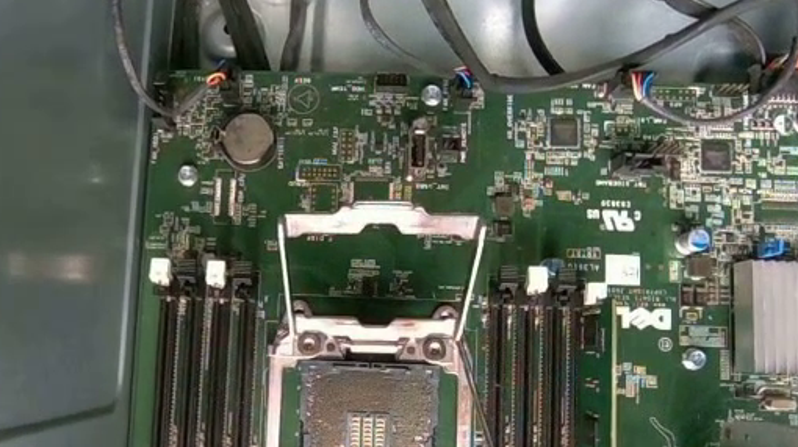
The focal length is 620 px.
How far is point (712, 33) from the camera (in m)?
0.25
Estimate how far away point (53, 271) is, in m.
0.18
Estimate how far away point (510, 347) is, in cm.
23.1
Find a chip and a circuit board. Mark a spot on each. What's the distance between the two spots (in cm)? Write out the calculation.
Chip: pixel (714, 152), depth ≈ 23.7 cm
Circuit board: pixel (600, 347), depth ≈ 20.9 cm
Gap across the image ≈ 9.3 cm
Depth gap = 23.7 - 20.9 = 2.8 cm
Total distance = √(gap across the image² + depth gap²) = √(9.3² + 2.8²) = 9.7 cm
